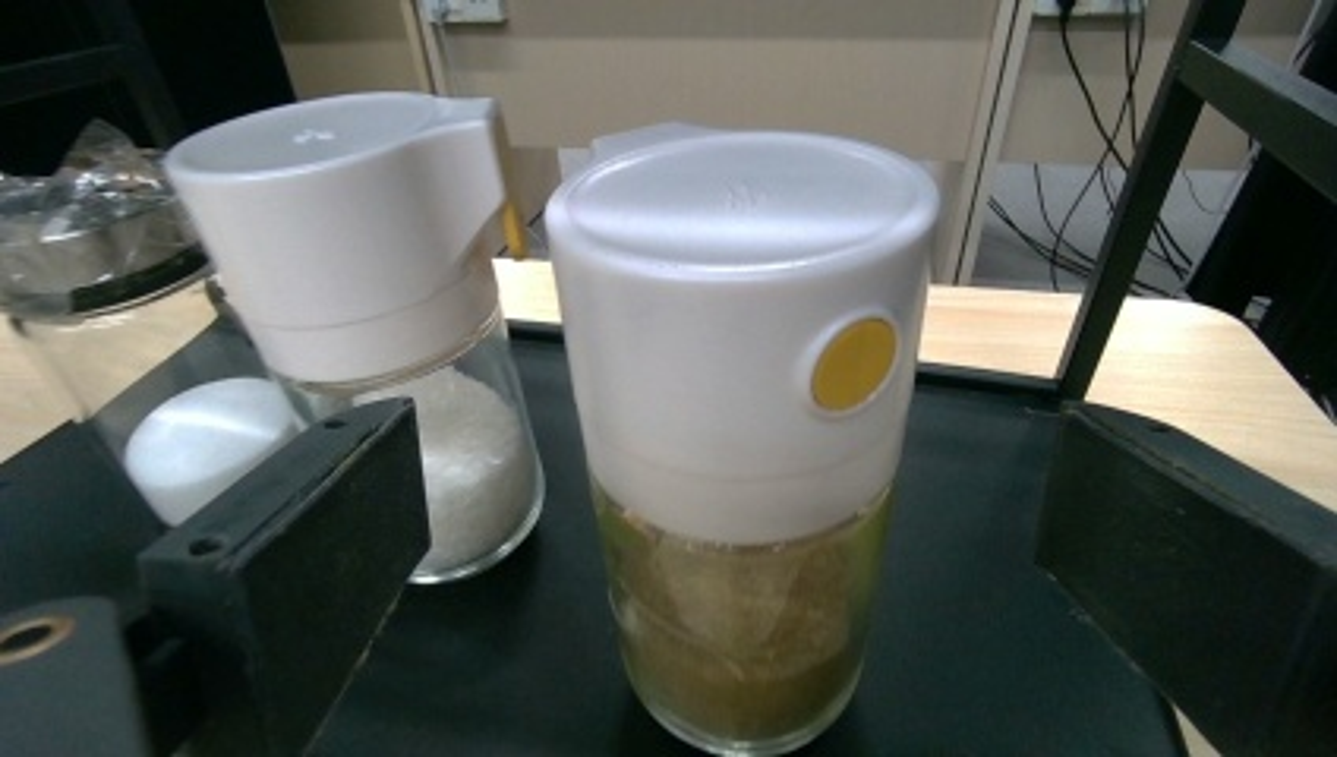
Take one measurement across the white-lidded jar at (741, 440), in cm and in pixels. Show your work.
Actual size ≈ 5.3 cm
Edge pixels: (582, 421), (898, 459)
Size in the image = √((898 − 582)² + (459 − 421)²) = 318 px
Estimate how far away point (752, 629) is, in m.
0.125
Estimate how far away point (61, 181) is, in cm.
18.3
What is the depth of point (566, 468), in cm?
24.8
